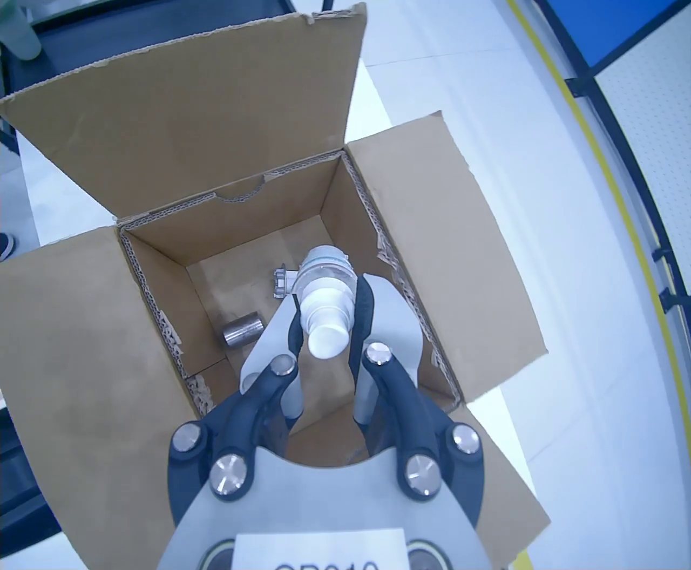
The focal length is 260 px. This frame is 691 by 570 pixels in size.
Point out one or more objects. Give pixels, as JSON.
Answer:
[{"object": "white-capped clear bottle", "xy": [323, 324]}]

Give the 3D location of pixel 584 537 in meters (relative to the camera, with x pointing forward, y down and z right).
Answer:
(1.154, 1.275, 1.258)

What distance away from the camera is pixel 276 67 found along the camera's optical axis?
0.168 meters

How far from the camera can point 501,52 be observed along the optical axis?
4.644 ft

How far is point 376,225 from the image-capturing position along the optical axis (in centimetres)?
27.9

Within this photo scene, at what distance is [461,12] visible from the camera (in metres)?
1.404

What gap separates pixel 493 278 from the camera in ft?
0.932

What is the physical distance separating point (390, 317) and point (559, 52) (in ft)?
8.431

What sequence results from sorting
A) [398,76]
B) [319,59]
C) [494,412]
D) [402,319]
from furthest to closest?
1. [398,76]
2. [494,412]
3. [319,59]
4. [402,319]

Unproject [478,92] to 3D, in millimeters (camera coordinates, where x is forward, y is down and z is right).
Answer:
(1331, -1046, 760)

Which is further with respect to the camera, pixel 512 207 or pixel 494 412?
pixel 512 207

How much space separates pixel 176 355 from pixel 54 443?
0.101 m

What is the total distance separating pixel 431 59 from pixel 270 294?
162.7 centimetres

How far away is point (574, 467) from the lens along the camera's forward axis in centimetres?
118.0

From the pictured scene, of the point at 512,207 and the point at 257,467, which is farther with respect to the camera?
the point at 512,207

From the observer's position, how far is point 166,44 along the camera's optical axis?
0.129 metres

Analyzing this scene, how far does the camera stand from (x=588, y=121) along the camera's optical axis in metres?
1.489

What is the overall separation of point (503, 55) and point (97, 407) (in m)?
2.243
